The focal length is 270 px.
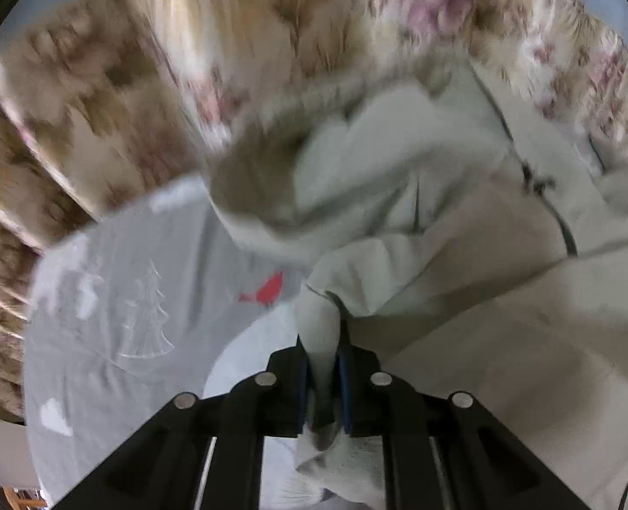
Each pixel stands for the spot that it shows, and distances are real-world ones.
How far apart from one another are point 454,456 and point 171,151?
0.405 meters

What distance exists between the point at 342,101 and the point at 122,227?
0.754ft

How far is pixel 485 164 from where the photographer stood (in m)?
0.133

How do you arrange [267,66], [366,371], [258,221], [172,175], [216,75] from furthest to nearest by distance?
[172,175]
[267,66]
[216,75]
[258,221]
[366,371]

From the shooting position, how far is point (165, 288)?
0.172 metres

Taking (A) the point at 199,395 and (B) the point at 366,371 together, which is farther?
(A) the point at 199,395

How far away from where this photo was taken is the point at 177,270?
178 mm

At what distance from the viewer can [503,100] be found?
180 millimetres

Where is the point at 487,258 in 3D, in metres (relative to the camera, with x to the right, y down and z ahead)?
(0.084, 0.001, 0.110)

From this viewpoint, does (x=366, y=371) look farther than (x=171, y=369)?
No

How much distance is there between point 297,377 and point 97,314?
0.657 feet

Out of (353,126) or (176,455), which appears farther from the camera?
(353,126)

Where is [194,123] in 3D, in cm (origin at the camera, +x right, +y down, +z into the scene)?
(-11.8, -12.9, 21.9)

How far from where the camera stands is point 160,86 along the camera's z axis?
22.7 centimetres

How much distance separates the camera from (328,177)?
0.138 metres

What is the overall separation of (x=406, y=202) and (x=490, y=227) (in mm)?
49

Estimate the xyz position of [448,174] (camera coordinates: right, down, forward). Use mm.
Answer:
(77, -47, 134)

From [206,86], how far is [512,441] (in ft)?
0.866

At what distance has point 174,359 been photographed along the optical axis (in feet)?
0.476

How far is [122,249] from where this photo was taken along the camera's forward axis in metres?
0.199

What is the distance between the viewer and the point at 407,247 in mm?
114

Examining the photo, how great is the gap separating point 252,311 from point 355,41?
1.060ft

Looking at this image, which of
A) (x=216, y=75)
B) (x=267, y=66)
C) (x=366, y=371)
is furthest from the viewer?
(x=267, y=66)
